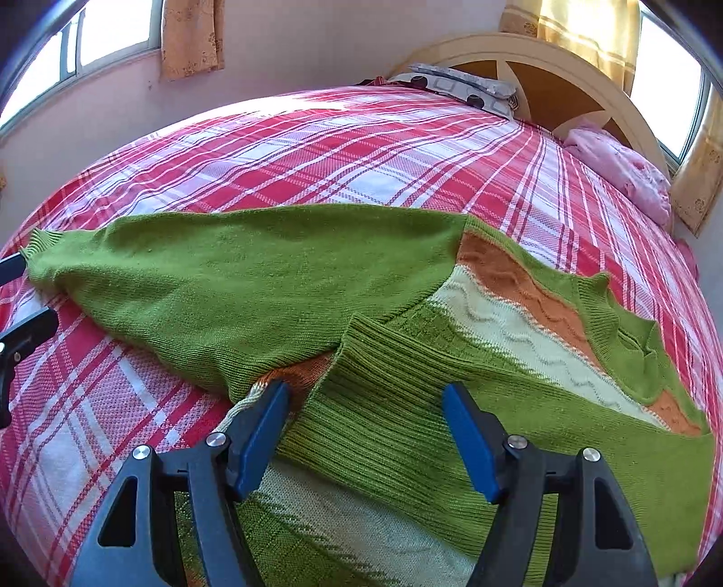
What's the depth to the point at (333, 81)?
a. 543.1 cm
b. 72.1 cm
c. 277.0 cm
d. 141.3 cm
d
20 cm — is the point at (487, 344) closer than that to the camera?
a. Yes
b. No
a
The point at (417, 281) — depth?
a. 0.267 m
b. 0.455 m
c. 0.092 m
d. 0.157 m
d
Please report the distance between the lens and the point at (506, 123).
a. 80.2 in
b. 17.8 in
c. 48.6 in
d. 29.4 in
d
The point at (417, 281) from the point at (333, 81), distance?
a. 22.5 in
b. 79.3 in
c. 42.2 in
b
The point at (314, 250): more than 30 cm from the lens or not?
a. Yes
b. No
b
